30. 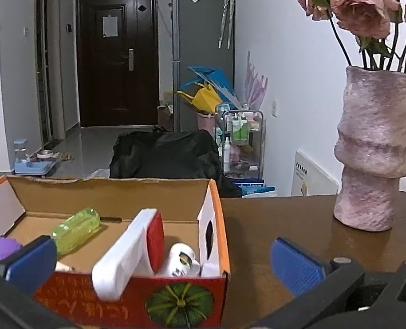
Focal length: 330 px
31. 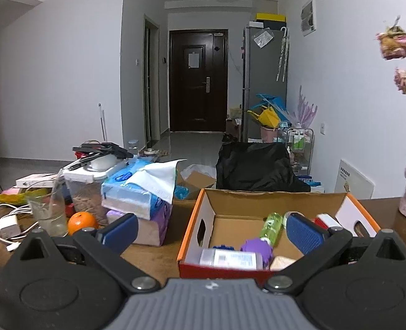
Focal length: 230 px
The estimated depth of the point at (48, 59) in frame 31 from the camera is 8 feet.
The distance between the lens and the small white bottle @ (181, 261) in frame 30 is 1 foot.
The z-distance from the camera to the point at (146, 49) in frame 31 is 11 feet.
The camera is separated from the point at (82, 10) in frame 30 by 14 feet.
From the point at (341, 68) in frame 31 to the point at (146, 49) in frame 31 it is 10 feet.
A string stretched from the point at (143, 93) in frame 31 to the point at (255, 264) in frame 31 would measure 11 feet.
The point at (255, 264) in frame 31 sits 1 foot from the camera.
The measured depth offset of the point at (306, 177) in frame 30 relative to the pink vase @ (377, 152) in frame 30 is 3 feet.
